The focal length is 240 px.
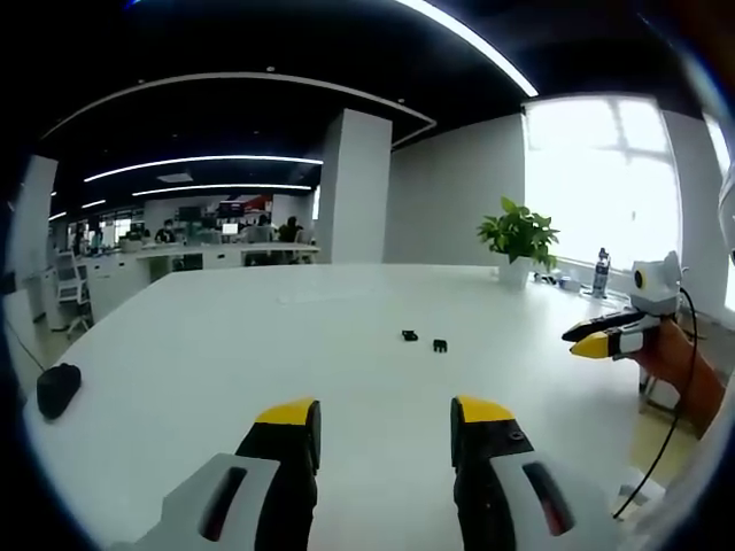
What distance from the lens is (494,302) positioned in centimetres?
61.1

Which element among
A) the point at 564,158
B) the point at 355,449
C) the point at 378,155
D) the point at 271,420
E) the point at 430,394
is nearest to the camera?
the point at 271,420

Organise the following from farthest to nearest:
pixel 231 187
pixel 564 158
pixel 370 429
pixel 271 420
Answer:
pixel 231 187, pixel 564 158, pixel 370 429, pixel 271 420

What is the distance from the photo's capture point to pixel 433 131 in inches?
108.06

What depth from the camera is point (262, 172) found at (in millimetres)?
4666

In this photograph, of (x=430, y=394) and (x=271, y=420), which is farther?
(x=430, y=394)

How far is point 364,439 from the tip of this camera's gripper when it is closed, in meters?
0.078

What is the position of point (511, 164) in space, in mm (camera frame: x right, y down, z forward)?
(1418, -1295, 2035)

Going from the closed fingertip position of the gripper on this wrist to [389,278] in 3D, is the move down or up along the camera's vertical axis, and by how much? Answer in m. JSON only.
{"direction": "up", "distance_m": 0.081}

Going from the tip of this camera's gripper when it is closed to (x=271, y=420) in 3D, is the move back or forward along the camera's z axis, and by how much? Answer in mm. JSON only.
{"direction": "back", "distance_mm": 48}

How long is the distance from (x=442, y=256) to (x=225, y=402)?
3.006 m

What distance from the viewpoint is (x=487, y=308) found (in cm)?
55.0

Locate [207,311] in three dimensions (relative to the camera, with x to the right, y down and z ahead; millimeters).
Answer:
(-331, 47, 387)

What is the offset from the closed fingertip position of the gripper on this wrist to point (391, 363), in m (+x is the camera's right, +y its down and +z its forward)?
(0.019, 0.042, 0.160)

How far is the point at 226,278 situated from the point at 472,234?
2521 millimetres

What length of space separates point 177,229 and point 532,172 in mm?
5890

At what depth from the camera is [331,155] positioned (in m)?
2.517

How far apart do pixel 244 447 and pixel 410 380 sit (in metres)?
0.213

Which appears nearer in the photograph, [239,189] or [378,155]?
[378,155]

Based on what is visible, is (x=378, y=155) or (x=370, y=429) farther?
(x=378, y=155)

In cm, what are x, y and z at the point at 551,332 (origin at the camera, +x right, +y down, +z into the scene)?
(35.5, 9.1, 39.4)

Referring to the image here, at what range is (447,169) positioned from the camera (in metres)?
2.752

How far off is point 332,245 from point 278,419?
262.0 centimetres

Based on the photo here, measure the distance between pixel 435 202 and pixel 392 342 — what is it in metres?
2.992

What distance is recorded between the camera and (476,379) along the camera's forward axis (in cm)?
25.2

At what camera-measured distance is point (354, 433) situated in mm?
168

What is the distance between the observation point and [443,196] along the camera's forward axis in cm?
286.3
